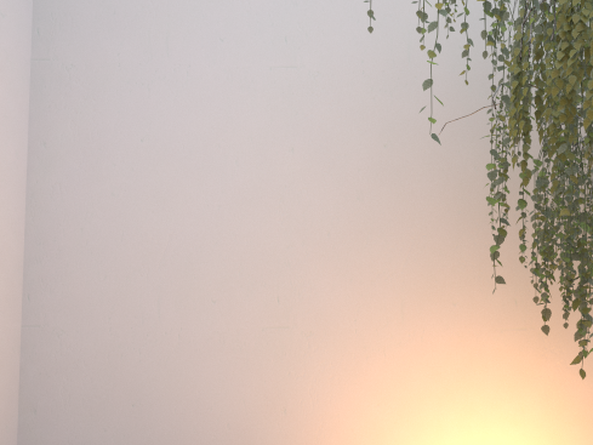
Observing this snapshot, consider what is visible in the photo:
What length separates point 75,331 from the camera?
12.3ft

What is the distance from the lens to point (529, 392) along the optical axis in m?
3.39

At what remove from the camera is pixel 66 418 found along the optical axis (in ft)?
12.2

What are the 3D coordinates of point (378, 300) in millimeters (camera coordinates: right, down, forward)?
(265, 257, 3549)

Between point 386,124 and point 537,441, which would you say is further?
point 386,124

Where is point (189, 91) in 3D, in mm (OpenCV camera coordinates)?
(-336, -427, 3783)

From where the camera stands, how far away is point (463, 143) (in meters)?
3.56

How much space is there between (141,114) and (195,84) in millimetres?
201

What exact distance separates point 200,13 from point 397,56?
659mm

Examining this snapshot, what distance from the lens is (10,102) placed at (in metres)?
3.77

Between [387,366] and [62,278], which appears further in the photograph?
[62,278]

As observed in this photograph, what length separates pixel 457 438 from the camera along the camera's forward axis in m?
3.43

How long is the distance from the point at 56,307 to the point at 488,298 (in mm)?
1400

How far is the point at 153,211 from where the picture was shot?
3.75 metres

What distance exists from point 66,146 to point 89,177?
0.13 meters

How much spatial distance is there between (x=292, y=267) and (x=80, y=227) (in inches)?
27.3

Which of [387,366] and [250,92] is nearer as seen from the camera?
[387,366]

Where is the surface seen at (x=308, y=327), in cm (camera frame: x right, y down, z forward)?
(4, 35, 359)

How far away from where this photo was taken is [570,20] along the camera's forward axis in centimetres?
209

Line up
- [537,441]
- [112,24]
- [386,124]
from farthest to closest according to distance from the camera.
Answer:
[112,24]
[386,124]
[537,441]

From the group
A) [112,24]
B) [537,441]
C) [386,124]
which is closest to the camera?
[537,441]

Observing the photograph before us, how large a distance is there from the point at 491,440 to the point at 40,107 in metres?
1.86

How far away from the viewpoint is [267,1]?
3.77 m
